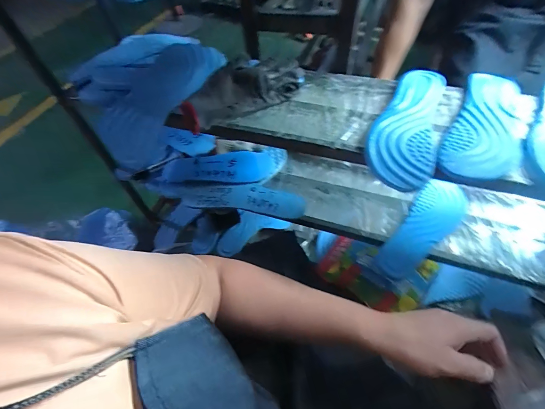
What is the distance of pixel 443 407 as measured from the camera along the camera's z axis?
16.34 inches

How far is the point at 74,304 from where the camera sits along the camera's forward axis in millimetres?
177

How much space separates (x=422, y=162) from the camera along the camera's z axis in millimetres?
337

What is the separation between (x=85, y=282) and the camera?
194mm

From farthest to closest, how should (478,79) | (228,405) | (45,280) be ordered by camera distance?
(478,79)
(228,405)
(45,280)

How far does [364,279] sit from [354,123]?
0.314 meters

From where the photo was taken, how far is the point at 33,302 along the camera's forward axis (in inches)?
6.40

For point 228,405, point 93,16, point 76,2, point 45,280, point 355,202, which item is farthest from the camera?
point 355,202

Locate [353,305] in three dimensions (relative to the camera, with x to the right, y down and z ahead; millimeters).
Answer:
(96, 119, 323)

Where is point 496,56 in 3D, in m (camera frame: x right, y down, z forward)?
(0.532, -0.352, 0.649)

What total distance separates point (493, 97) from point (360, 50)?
581mm

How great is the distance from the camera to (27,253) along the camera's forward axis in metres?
0.181

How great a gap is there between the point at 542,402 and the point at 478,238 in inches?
9.84

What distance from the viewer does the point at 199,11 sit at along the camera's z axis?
42.5 cm

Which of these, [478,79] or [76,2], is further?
[478,79]

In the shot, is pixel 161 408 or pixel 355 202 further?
pixel 355 202

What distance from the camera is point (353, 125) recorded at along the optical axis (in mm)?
402

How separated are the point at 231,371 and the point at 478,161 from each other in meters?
0.363

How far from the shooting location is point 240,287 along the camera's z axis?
0.344 metres

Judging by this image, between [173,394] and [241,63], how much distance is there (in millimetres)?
450

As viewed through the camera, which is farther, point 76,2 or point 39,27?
point 39,27

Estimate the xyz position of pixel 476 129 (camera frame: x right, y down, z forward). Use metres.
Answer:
(0.279, -0.103, 0.373)

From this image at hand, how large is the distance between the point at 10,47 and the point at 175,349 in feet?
5.736
